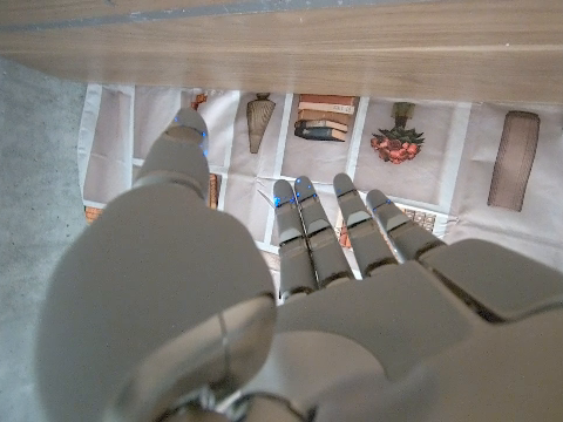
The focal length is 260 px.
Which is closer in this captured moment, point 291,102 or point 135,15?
point 135,15

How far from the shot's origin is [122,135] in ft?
2.824

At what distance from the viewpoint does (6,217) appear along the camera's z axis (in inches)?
33.43

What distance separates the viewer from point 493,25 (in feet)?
0.889

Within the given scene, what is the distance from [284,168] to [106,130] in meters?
0.644

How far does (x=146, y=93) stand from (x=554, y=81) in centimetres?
91.2

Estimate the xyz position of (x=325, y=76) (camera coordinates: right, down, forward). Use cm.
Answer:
(8.3, -22.6, 48.1)

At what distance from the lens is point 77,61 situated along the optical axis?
69.7 centimetres

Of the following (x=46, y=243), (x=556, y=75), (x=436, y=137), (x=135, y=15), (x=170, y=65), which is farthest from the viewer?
(x=46, y=243)

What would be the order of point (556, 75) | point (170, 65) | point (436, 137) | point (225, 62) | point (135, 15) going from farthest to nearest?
point (170, 65) > point (225, 62) > point (436, 137) > point (135, 15) > point (556, 75)

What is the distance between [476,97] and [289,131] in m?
0.365

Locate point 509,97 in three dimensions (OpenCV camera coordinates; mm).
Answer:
(382, -173, 409)

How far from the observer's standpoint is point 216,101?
693mm

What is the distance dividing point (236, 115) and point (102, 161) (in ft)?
1.705

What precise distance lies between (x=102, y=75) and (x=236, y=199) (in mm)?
495

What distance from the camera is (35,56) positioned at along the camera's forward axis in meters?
0.725

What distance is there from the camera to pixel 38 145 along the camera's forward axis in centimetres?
88.8

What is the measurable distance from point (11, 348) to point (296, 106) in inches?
44.67

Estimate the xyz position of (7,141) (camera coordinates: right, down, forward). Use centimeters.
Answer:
(-78.1, -18.3, 82.7)

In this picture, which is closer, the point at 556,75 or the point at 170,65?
the point at 556,75

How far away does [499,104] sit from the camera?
1.417 feet

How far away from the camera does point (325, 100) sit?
0.563 m

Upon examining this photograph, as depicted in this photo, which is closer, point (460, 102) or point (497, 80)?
point (497, 80)
